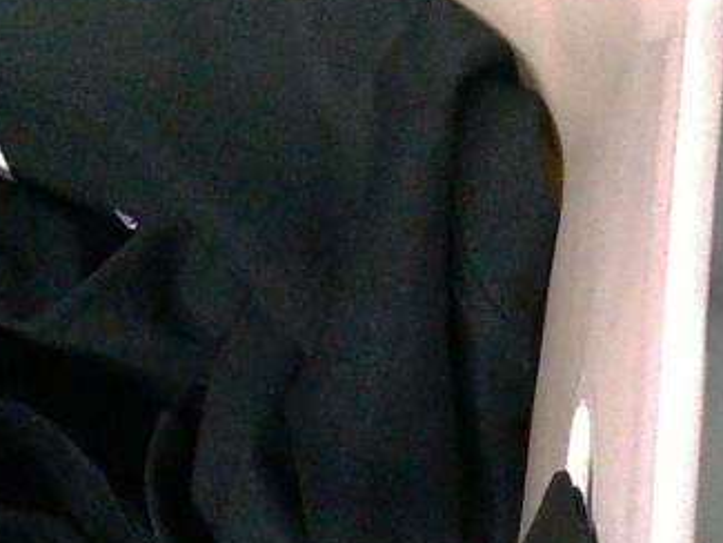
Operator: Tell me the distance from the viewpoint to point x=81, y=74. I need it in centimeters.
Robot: 22.4 cm
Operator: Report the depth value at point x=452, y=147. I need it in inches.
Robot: 7.1 in
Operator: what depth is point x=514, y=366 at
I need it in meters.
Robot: 0.174 m
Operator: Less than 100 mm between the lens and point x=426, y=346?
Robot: No
